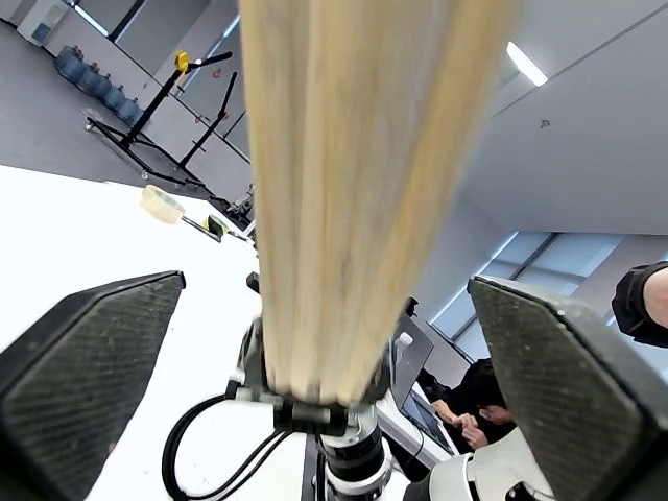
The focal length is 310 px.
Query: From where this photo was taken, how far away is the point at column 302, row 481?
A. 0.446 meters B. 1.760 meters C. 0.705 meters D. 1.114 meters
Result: A
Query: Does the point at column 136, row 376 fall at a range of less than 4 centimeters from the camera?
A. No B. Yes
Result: A
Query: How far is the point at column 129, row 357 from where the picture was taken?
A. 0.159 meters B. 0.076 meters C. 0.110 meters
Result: B
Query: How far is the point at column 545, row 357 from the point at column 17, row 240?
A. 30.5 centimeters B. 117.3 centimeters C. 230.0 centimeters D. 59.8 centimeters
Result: D
